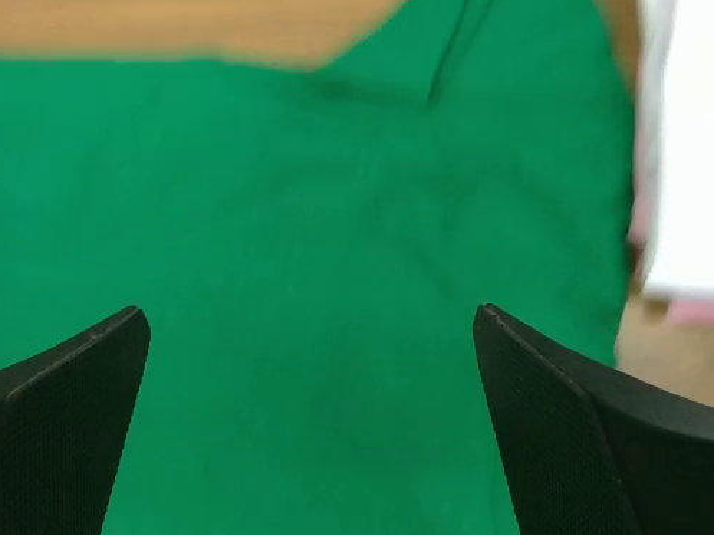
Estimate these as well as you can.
Query: camera to the point at x=173, y=483 distance pls
I need it in mm.
Result: I'd say 326 millimeters.
Query: Work out whether the point at x=33, y=504 or the point at x=102, y=22 is the more distant one.
Result: The farther one is the point at x=102, y=22.
Query: Find the distance between the point at x=436, y=35 and the camera. I need it in mm.
Result: That's 325 millimeters.
Query: Can you tell how far the point at x=384, y=137 is from the camera, in mm?
Result: Looks like 327 millimeters.
